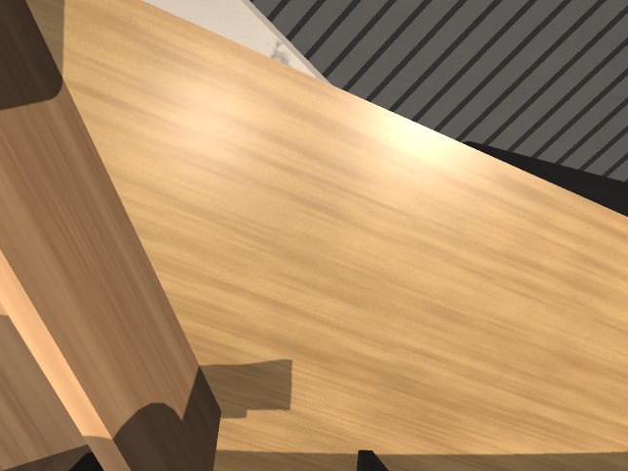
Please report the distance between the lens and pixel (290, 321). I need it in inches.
7.0in.
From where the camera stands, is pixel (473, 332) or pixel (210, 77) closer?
Pixel (210, 77).
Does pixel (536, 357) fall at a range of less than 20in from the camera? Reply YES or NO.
YES.
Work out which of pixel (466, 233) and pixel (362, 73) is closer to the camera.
Pixel (466, 233).
